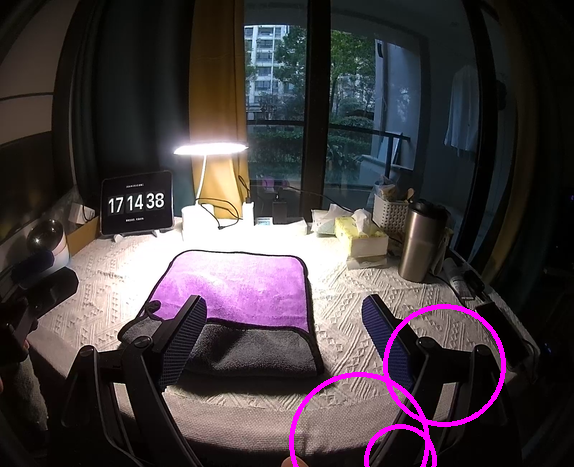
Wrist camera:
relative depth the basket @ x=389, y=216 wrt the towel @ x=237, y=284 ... 0.15 metres
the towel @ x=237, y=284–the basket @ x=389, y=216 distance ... 0.42 metres
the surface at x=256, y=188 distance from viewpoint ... 0.68 metres
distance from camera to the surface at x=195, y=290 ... 0.37 metres
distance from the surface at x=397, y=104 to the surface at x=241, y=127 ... 2.36 metres
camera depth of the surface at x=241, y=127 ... 0.53 metres
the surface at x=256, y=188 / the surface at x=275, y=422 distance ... 0.62 metres
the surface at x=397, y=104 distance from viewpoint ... 1.97 metres
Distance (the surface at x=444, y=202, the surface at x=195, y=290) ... 2.15 metres
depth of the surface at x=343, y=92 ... 2.01 metres
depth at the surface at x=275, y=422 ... 0.18 metres
